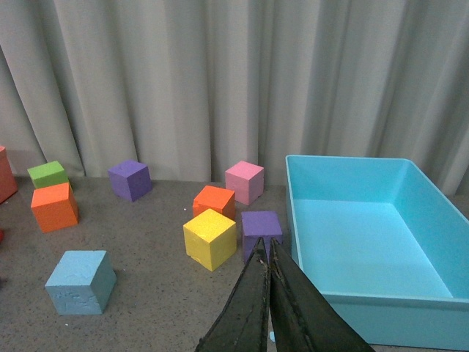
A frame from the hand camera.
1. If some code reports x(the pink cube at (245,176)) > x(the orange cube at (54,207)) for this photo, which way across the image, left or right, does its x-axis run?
right
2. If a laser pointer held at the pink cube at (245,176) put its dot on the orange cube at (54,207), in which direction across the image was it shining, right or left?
left
